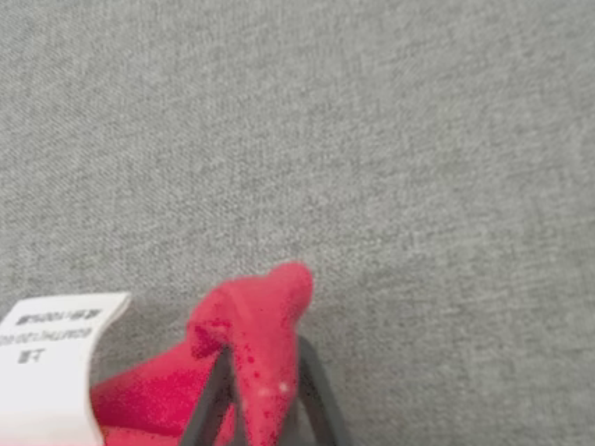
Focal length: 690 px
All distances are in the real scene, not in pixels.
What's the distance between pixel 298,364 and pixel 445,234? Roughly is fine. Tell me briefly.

About 44 mm.

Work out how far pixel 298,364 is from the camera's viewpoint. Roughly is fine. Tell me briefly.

About 91 mm.

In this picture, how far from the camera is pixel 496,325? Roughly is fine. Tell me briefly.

Roughly 116 mm.

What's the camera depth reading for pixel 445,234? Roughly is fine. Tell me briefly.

Depth: 124 mm.

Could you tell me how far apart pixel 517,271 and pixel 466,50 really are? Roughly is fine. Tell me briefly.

Straight line: 45 mm.

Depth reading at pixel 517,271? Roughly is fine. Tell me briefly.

Pixel 517,271 sits about 117 mm away.

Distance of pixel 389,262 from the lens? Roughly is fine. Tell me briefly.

126 mm from the camera.

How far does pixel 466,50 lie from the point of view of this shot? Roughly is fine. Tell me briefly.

Close to 135 mm.

